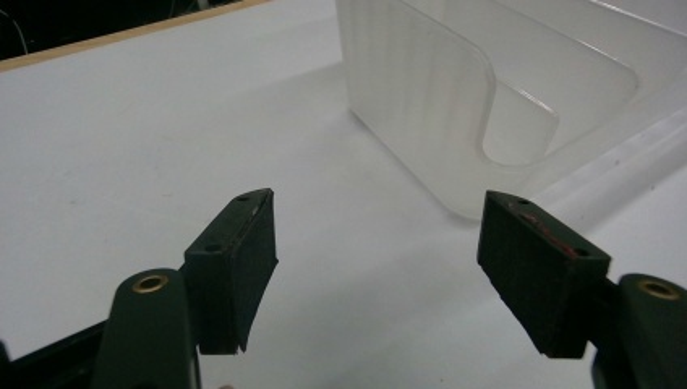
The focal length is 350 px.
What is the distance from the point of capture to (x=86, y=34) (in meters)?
1.38

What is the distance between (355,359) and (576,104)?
173mm

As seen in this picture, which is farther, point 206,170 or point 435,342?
point 206,170

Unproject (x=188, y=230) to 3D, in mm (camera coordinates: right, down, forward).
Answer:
(-81, 19, 182)

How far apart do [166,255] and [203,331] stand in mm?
119

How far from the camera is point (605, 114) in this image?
0.18 meters

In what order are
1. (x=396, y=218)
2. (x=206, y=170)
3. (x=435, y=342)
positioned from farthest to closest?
(x=206, y=170), (x=396, y=218), (x=435, y=342)

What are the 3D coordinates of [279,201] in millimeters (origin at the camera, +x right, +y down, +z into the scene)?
(-35, 4, 194)

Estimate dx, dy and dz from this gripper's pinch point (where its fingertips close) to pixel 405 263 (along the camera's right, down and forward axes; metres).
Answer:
(0.020, 0.026, 0.057)

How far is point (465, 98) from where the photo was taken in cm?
13.7

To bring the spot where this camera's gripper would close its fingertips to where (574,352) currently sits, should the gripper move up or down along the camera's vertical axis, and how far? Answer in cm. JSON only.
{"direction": "down", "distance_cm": 2.5}

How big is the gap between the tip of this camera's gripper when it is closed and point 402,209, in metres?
0.08

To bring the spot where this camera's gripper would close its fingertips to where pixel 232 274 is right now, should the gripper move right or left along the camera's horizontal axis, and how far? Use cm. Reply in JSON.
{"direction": "left", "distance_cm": 3.1}

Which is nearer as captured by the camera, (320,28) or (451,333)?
(451,333)

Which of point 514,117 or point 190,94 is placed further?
point 190,94

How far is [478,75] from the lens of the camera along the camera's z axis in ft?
0.41

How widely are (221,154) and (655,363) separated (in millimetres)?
211

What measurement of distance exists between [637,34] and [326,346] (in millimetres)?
227

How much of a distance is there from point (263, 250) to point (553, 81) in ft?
0.62

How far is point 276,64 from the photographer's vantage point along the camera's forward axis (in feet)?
0.91

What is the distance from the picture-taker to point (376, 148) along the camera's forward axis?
0.22 m

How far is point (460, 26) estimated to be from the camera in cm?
22.8

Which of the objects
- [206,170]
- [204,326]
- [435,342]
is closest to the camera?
[204,326]

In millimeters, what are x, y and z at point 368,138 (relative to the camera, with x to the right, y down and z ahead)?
(16, -36, 224)

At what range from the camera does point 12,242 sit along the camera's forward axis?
0.18 metres

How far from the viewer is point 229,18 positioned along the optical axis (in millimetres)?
326

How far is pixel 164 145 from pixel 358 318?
0.534ft
